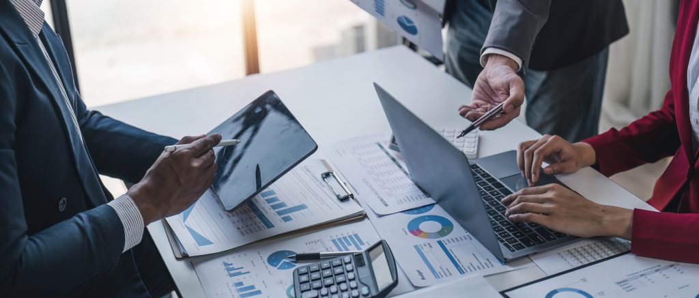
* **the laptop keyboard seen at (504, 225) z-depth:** 146 cm
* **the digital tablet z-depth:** 150 cm
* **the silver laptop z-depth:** 136 cm
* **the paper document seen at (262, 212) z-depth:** 152 cm
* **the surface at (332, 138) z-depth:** 177 cm
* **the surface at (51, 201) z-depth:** 138 cm
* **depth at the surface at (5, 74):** 129 cm
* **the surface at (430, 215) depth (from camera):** 151 cm
